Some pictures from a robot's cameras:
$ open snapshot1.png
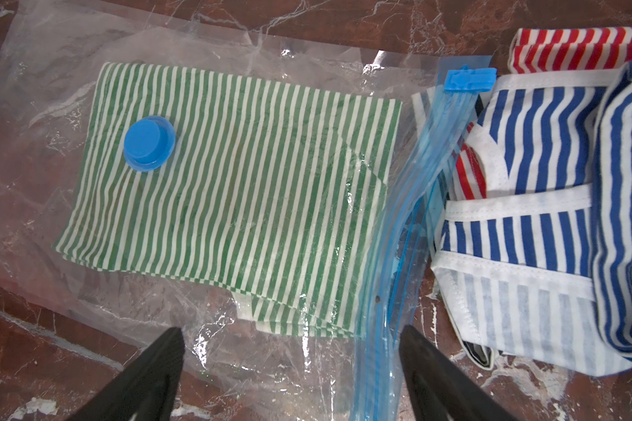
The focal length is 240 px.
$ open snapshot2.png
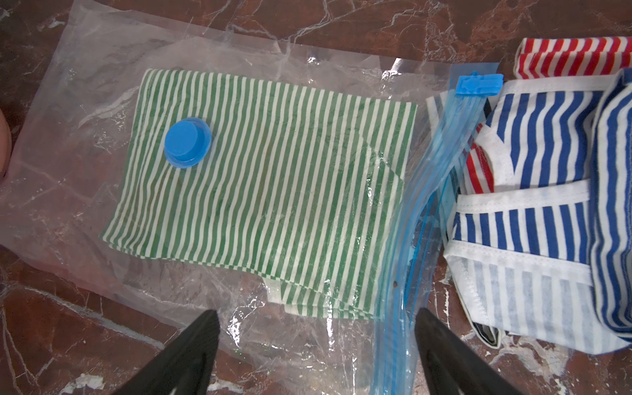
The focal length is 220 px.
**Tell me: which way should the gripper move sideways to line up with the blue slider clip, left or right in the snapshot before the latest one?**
right

